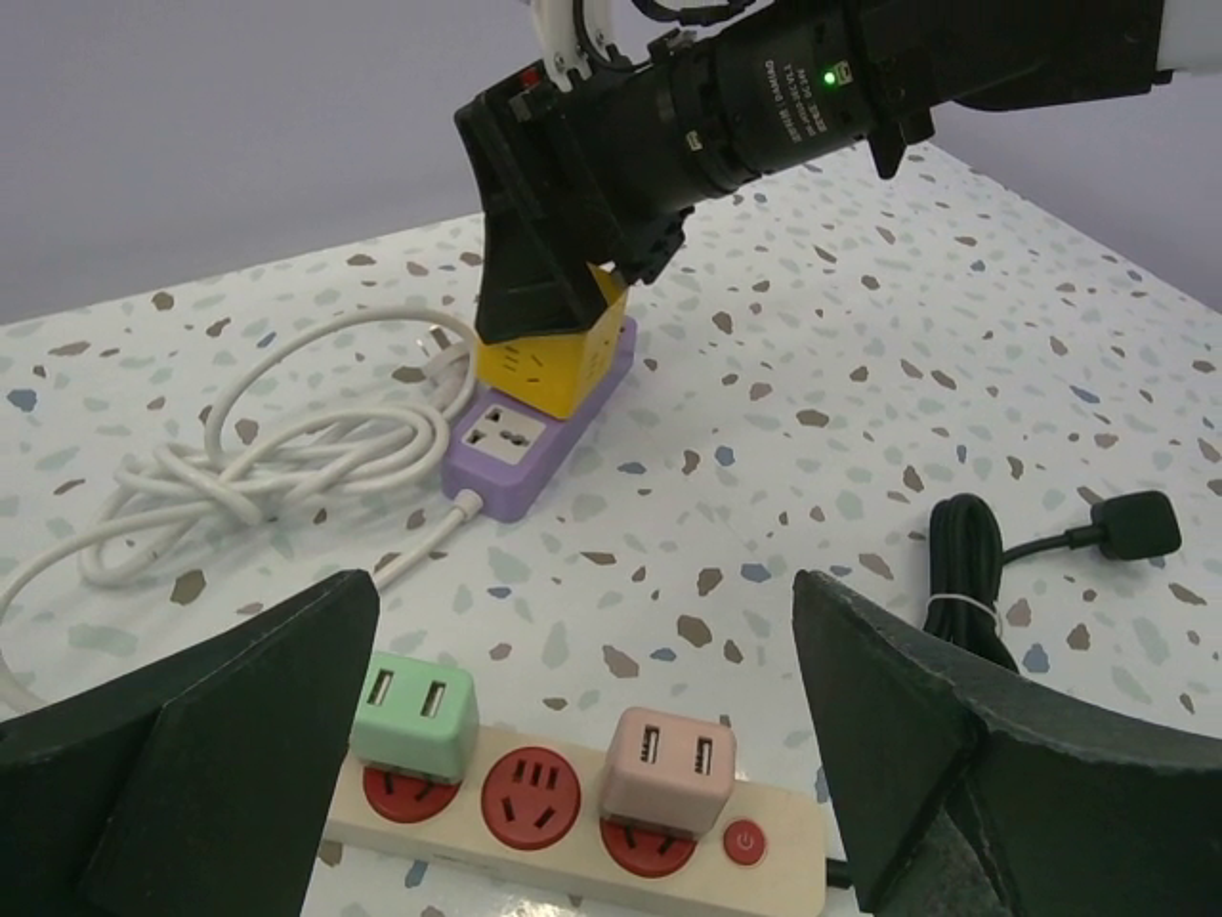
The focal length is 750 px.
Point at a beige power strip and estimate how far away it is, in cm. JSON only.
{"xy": [552, 831], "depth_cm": 26.5}
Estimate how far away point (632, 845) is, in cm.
26.4
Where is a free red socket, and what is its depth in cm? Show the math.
Location: (529, 797)
Opposite edges: (482, 798), (581, 798)
Size in pixels = 581 - 482 = 99 px
Actual size ~ 3.6 cm
Depth = focal length * actual size / size in pixels = 750 * 3.6 / 99 = 27.3 cm
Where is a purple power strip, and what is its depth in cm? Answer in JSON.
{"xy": [526, 444], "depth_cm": 38.9}
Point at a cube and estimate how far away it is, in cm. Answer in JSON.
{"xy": [552, 356], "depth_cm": 36.8}
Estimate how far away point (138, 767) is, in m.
0.073
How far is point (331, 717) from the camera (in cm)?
12.3
